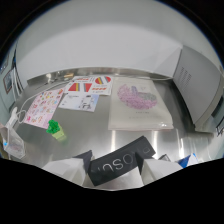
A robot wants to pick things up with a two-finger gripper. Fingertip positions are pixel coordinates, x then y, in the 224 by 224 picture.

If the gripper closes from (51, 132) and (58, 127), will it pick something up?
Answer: No

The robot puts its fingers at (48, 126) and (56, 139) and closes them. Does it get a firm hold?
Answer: Yes

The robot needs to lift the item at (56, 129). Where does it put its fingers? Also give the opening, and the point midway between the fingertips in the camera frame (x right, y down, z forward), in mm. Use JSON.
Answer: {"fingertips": [[50, 139], [60, 120]], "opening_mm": 65, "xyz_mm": [-156, 47, 200]}

